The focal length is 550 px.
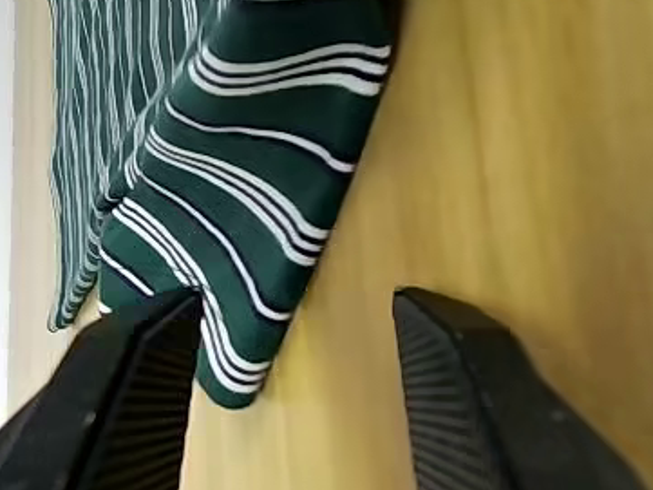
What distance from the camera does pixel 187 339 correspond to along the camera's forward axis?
88 millimetres

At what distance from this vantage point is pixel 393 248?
0.113 meters

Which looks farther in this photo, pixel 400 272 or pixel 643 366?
pixel 400 272

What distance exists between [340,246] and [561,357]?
0.196 feet

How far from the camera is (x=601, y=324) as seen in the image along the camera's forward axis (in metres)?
0.078

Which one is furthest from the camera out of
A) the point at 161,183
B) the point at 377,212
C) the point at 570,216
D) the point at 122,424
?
the point at 161,183

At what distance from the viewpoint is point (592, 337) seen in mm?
79

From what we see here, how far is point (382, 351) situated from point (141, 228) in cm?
9.8

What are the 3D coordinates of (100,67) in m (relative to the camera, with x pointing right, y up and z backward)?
(-0.121, 0.095, -0.285)

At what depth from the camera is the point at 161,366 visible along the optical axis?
0.076m

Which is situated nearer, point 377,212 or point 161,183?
point 377,212

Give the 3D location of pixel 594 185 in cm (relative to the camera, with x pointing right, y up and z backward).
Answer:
(3.9, 0.9, -8.3)

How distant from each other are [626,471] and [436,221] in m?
0.053

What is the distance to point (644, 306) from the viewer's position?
76 millimetres

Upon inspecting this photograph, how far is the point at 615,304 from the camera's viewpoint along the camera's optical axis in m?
0.078

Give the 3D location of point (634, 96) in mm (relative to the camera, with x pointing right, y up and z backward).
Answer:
(43, 21, -80)

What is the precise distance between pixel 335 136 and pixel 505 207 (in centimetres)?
4.4

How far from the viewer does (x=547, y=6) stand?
0.292 feet

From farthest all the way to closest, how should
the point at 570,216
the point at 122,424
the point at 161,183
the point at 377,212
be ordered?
1. the point at 161,183
2. the point at 377,212
3. the point at 570,216
4. the point at 122,424

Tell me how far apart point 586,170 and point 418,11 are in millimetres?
48

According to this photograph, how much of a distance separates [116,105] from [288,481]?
19.3 cm

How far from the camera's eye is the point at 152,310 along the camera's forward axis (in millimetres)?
78

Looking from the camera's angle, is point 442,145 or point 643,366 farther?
point 442,145
